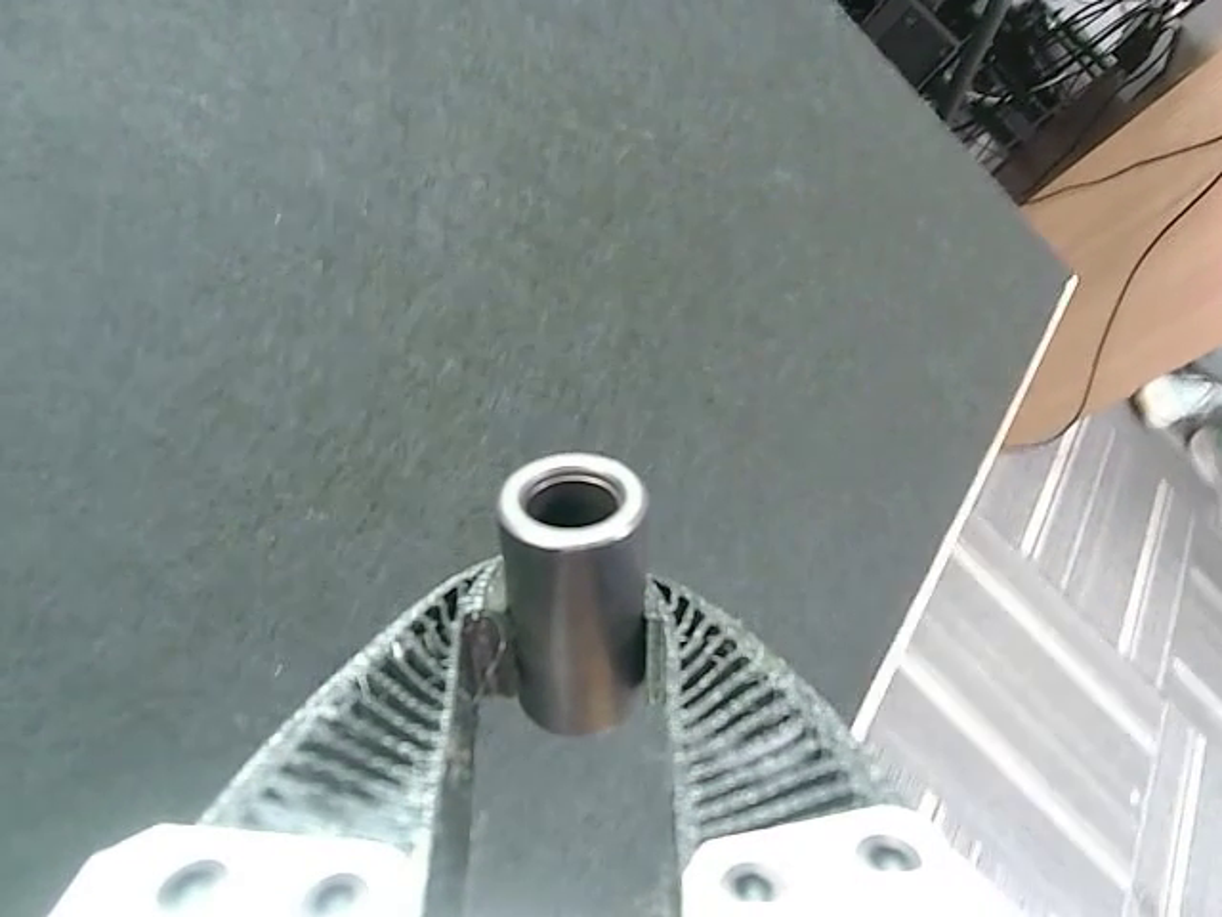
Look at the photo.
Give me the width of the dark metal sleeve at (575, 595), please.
about 1.8 cm
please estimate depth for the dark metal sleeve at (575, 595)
about 10.9 cm
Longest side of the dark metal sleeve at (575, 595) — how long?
about 4.0 cm
